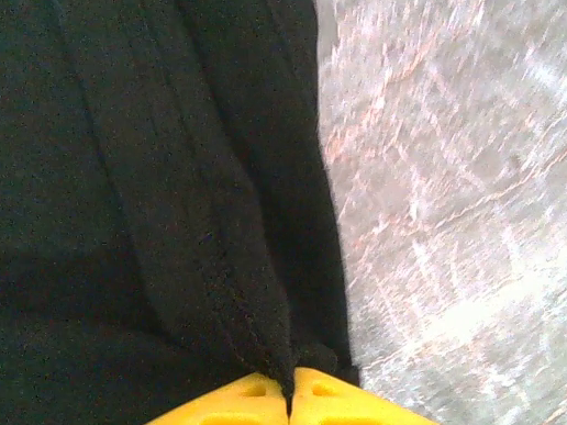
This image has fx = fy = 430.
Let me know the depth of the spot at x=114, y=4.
~11.2 centimetres
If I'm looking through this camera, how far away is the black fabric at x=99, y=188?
~11.3 centimetres
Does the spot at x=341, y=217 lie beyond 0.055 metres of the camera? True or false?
True
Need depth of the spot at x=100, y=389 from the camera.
~11.3 centimetres
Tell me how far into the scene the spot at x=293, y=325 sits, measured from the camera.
~12.5 centimetres
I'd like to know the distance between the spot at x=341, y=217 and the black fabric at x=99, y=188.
~6.9 centimetres
